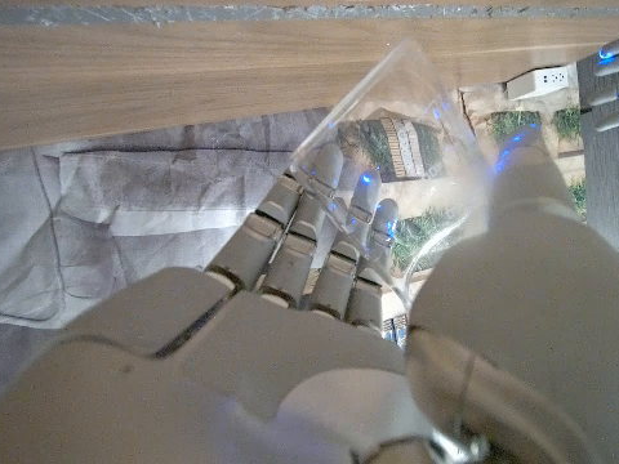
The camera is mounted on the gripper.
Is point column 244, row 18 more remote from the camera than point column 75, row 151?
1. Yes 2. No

2.

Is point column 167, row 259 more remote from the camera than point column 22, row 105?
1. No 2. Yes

2.

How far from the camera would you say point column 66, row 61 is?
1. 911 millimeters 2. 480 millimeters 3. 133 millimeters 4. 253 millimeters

4.

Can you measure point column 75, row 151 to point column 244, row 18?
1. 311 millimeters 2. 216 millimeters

1.

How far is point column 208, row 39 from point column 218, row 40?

9 millimeters

